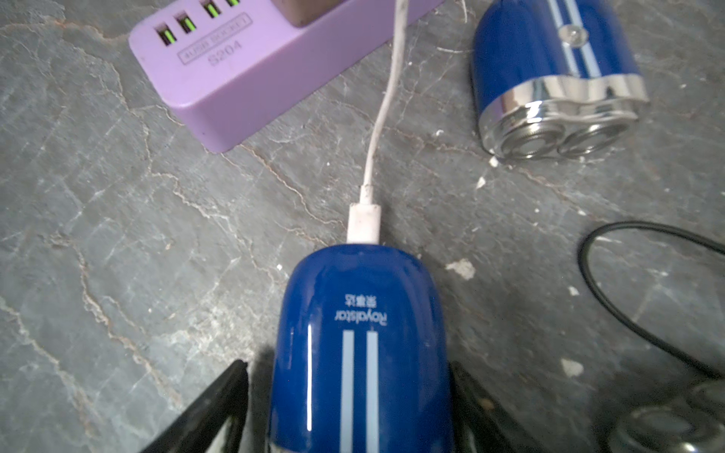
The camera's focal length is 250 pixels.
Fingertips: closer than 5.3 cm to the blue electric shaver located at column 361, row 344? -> Yes
